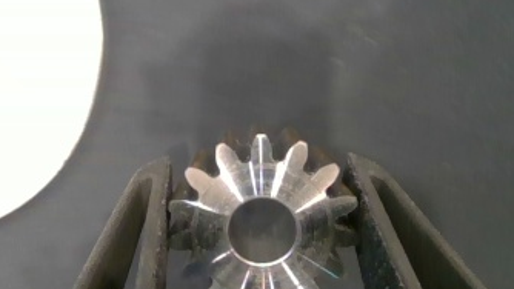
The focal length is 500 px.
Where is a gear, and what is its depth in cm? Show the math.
Pixel: (263, 212)
Edge pixels: (192, 254), (333, 197)
Span in pixels = √((333 - 192)² + (254 - 197)²) = 152 px
Real span ≈ 3.3 cm
Depth = focal length · real span / span in pixels = 500 · 3.3 / 152 = 10.9 cm
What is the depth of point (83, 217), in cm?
17.5
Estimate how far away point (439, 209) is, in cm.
16.6
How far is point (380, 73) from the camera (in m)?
0.158
